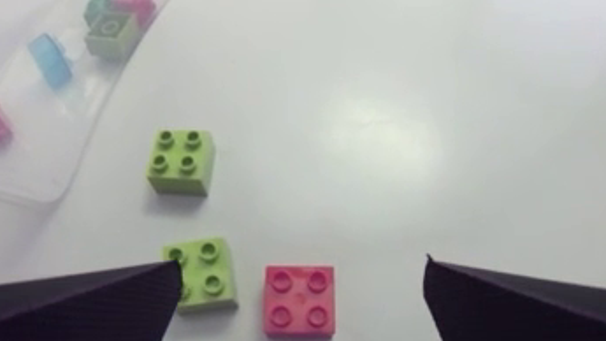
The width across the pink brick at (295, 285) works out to 3.1 cm.
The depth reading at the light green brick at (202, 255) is 17.9 cm.
